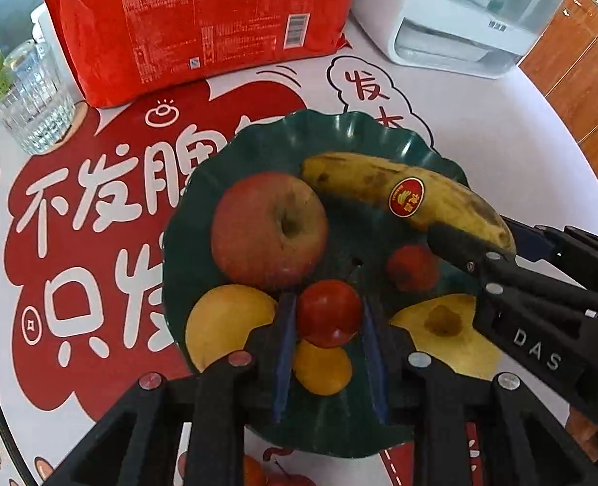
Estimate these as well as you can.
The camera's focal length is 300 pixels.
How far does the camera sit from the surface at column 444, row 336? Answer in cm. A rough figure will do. roughly 13 cm
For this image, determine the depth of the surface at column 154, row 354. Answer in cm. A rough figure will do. roughly 17 cm
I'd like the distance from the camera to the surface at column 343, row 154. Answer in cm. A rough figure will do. roughly 18 cm
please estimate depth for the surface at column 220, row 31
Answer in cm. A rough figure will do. roughly 20 cm
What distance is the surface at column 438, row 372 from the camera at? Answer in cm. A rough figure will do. roughly 7 cm
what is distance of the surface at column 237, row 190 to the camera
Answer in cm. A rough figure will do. roughly 15 cm
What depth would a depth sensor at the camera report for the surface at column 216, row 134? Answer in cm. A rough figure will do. roughly 23 cm
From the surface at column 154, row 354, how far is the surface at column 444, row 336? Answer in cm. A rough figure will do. roughly 17 cm
